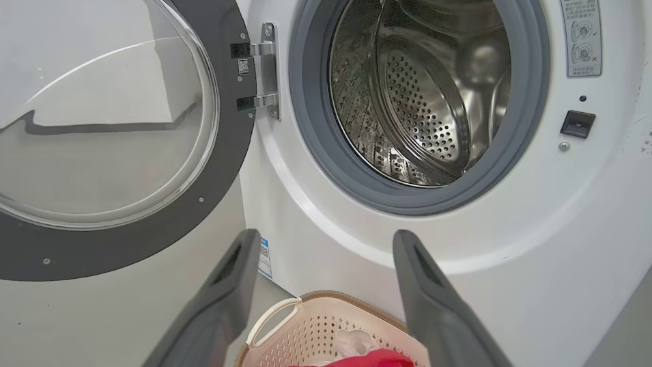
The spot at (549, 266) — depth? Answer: 13.7 in
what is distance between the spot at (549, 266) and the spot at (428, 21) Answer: 21.7 in
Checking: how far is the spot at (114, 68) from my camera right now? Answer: 15.8 in
